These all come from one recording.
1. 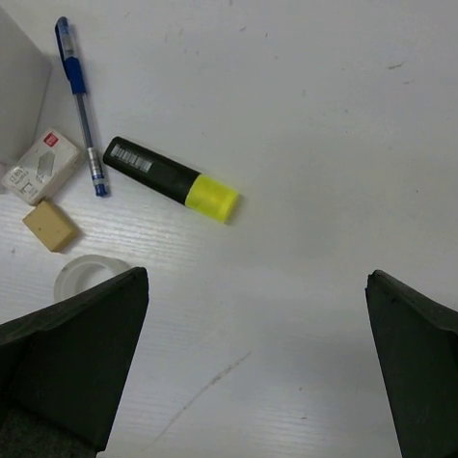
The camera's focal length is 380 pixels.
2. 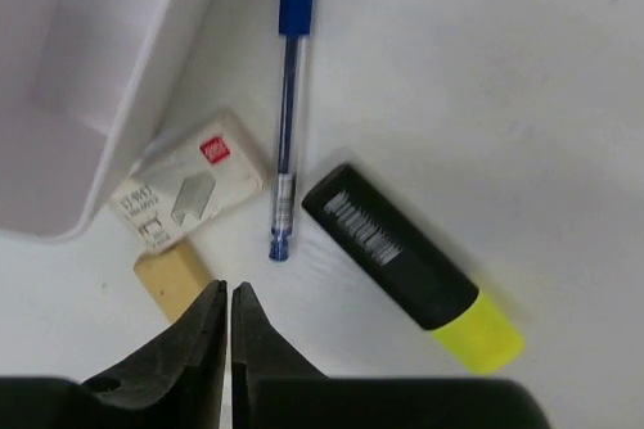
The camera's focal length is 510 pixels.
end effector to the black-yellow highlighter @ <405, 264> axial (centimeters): 3
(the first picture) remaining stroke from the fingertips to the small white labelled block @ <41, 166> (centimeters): 13
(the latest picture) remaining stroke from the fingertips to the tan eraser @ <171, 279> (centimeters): 3
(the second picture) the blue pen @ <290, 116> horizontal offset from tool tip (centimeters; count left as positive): -2
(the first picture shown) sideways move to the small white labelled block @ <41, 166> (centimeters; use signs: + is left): 16
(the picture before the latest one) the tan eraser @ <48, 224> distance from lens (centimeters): 28
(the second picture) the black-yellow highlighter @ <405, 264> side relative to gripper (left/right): right
